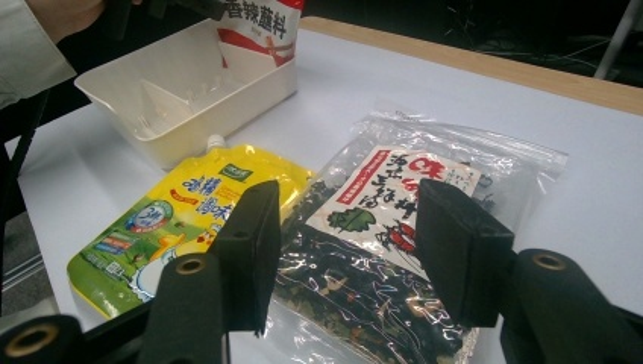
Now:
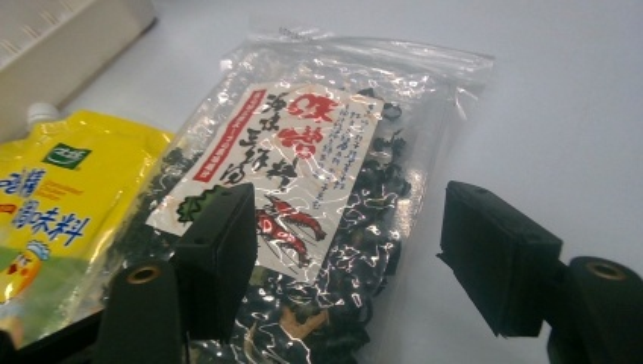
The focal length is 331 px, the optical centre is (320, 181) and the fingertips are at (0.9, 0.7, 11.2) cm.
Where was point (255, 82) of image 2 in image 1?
[380, 144]
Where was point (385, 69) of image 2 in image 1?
[481, 150]
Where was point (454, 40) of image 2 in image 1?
[535, 138]
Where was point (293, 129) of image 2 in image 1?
[413, 180]
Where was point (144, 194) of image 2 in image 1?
[298, 206]
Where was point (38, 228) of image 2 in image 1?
[218, 216]
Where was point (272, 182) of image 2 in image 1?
[398, 211]
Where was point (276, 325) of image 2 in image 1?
[404, 302]
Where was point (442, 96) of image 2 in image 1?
[526, 175]
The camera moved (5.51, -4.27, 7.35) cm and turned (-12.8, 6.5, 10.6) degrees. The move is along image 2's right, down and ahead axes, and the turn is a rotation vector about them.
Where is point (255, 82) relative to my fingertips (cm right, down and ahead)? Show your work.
Same point in image 1: (380, 144)
Lens distortion: small
Corrected for the turn = (380, 144) rotated by (12.8, -6.5, -10.6) degrees = (329, 60)
Parallax in x = 329 − 255 = 74 px
Pixels from centre = 329 − 320 = 9 px
Depth = (focal length × move right − pixels from centre × move ahead) / parallax = (331 × 5.51 − 9 × 7.35) / 74 = (1823.81 − 66.15) / 74 = 1757.66 / 74 = 23.8 cm
Right of the camera = (x − centre x) × depth / focal length = (255 − 320) × 23.8 / 331 = -4.7 cm
Down from the camera = (y − centre y) × depth / focal length = (82 − 181) × 23.8 / 331 = -7.1 cm
From the fingertips = (right, down, depth) − fingertips = (-4.7, -7.1, 23.8) − (0.9, 0.7, 11.2) = (-5.6, -7.8, 12.6) cm
Would the fingertips close on that exact spot? no
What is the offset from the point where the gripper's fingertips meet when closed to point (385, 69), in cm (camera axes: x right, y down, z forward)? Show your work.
Same point in image 1: (481, 150)
Lens distortion: small
Corrected for the turn = (481, 150) rotated by (12.8, -6.5, -10.6) degrees = (429, 50)
Parallax in x = 429 − 385 = 44 px
Pixels from centre = 429 − 320 = 109 px
Depth = (focal length × move right − pixels from centre × move ahead) / parallax = (331 × 5.51 − 109 × 7.35) / 44 = (1823.81 − 801.15) / 44 = 1022.66 / 44 = 23.2 cm
Right of the camera = (x − centre x) × depth / focal length = (385 − 320) × 23.2 / 331 = 4.6 cm
Down from the camera = (y − centre y) × depth / focal length = (69 − 181) × 23.2 / 331 = -7.9 cm
From the fingertips = (right, down, depth) − fingertips = (4.6, -7.9, 23.2) − (0.9, 0.7, 11.2) = (3.7, -8.6, 12.0) cm
Would the fingertips close on that exact spot? no
